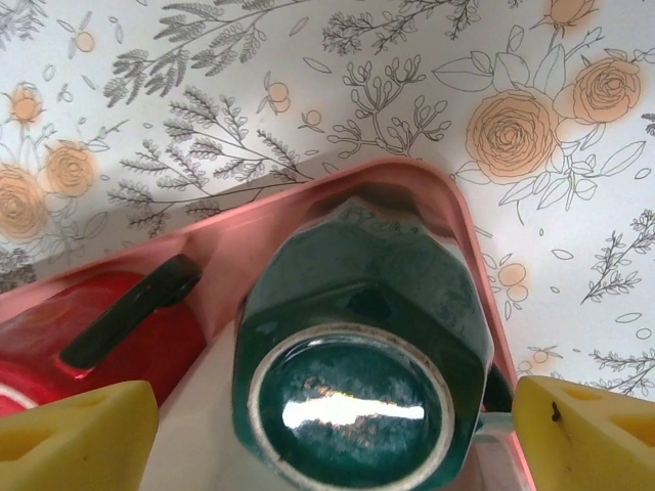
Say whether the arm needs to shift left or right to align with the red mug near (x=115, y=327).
I'm going with left.
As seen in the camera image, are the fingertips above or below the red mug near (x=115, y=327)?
In the camera image, the fingertips are below the red mug near (x=115, y=327).
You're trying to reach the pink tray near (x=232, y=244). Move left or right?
Looks like left.
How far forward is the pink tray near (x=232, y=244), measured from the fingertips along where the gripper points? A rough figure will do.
12 cm ahead.
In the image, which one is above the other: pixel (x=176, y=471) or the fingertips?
The fingertips appear above pixel (x=176, y=471) in the image.
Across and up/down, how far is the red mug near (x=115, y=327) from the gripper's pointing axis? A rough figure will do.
You'd move 8 cm to the left and 2 cm down.
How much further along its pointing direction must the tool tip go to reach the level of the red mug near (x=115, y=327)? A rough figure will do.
6 cm ahead.
